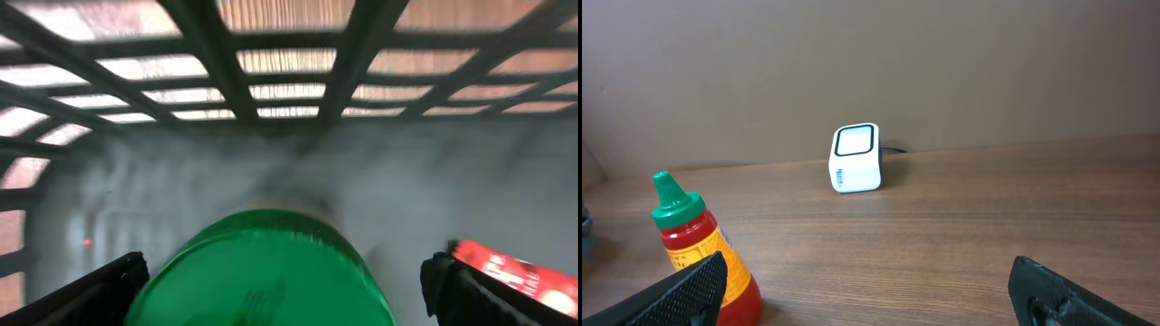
(1) Given the gripper's current pointing direction, how far ahead of the fingertips is the red packet at (515, 271)?
1) 0.4 inches 2) 0.2 inches 3) 1.2 inches 4) 0.7 inches
Solution: 3) 1.2 inches
(2) On which side, left or right, of the fingers is the red packet at (515, 271)?
1) left 2) right
Solution: 2) right
